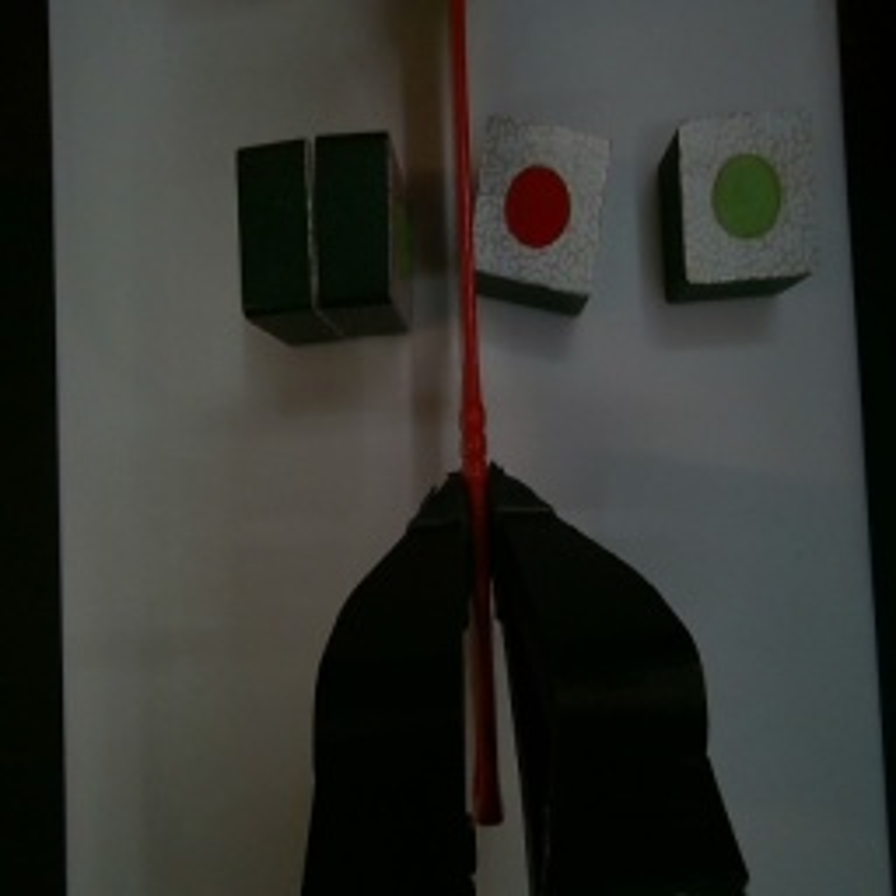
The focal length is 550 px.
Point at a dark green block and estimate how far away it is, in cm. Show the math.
Pixel: (274, 183)
Endpoints: (242, 249), (308, 240)
Size in the image = sqrt((308 - 242)^2 + (249 - 240)^2) = 67 px
Physical size: about 1.7 cm
Distance from the camera = focal length * physical size / size in the image = 550 * 1.7 / 67 = 14.0 cm
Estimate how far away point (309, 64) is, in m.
0.174
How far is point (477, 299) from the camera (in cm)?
17.2
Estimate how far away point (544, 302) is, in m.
0.164
